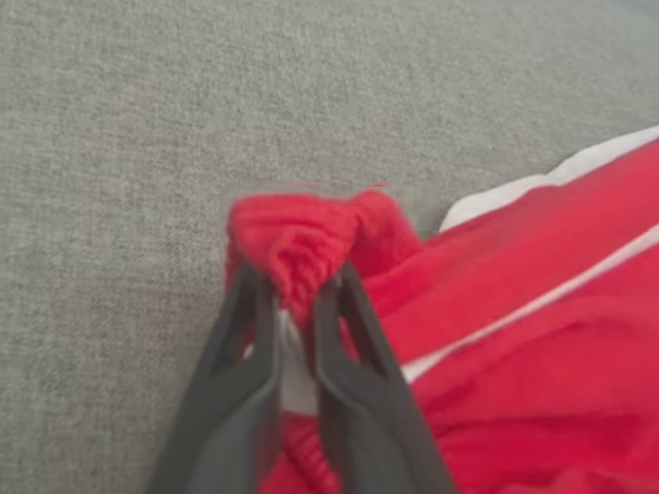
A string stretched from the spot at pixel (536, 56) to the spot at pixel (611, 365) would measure 16.0 cm.
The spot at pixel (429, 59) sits 24.0 cm from the camera.
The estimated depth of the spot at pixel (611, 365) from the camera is 16.7 cm.
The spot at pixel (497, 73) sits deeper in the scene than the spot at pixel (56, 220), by 11.4 cm.
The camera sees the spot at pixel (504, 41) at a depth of 27.7 cm.
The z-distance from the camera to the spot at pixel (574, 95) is 27.6 cm.
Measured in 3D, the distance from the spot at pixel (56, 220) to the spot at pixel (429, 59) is 14.9 cm.
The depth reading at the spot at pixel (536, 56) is 28.2 cm.
